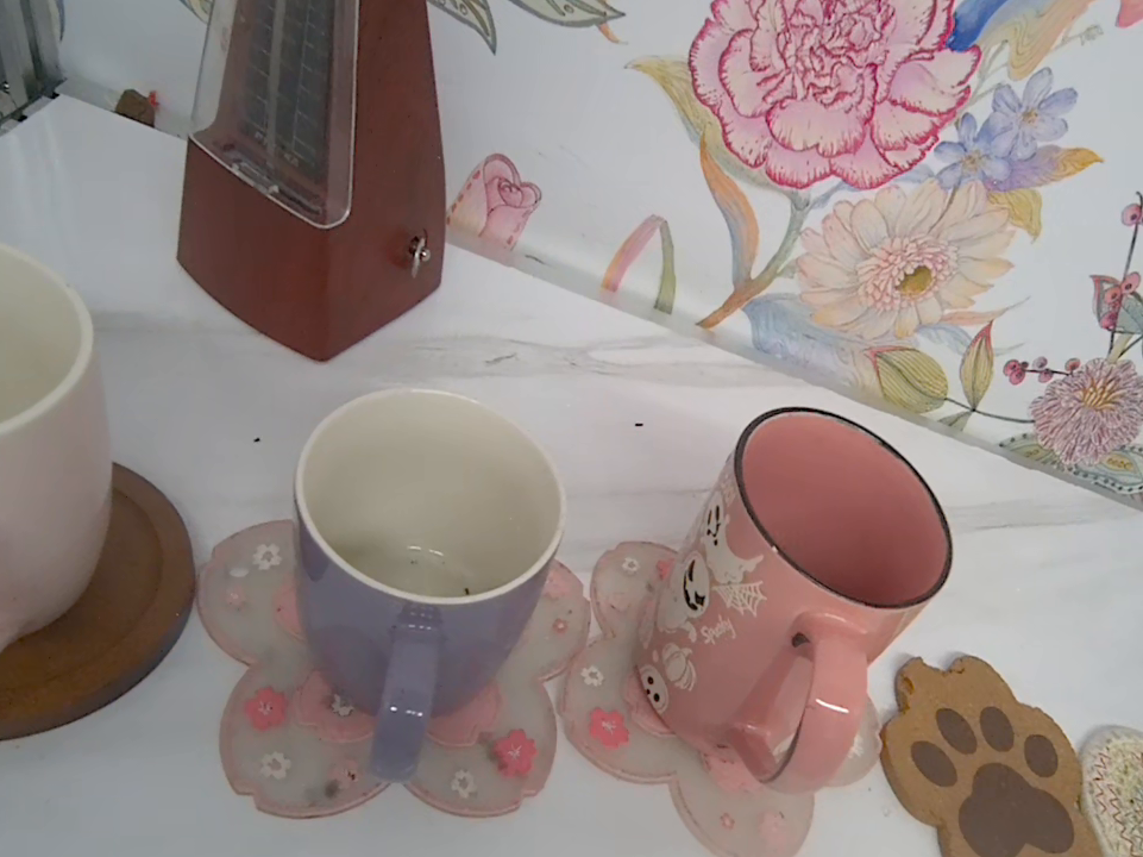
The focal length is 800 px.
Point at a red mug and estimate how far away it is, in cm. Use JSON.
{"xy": [814, 626], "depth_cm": 26.1}
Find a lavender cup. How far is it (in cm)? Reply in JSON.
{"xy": [425, 487], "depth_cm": 31.5}
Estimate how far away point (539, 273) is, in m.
0.535
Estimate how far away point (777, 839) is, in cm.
33.2
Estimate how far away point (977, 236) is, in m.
0.522
